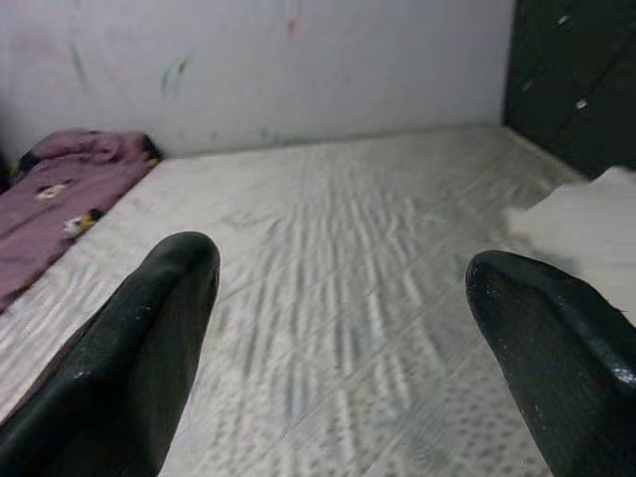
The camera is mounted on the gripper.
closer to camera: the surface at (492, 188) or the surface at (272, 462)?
the surface at (272, 462)
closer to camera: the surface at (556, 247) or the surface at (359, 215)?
the surface at (556, 247)
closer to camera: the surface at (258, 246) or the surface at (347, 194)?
the surface at (258, 246)
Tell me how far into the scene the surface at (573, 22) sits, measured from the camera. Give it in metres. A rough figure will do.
0.98 m
